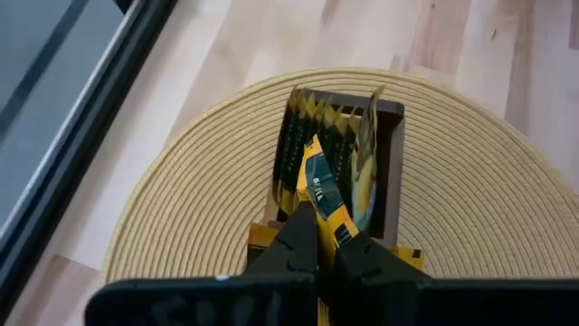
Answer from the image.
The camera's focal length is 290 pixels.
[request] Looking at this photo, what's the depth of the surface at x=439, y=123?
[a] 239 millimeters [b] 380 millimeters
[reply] [a]
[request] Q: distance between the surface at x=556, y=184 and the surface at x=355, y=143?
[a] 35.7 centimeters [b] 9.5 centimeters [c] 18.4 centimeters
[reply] [c]
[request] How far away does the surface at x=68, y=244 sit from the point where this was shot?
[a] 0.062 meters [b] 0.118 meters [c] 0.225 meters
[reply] [c]
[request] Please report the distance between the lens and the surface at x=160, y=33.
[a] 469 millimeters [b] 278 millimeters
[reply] [b]
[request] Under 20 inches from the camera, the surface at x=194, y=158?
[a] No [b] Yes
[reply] [b]
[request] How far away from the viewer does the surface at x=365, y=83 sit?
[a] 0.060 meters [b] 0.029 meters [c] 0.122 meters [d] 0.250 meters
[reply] [d]
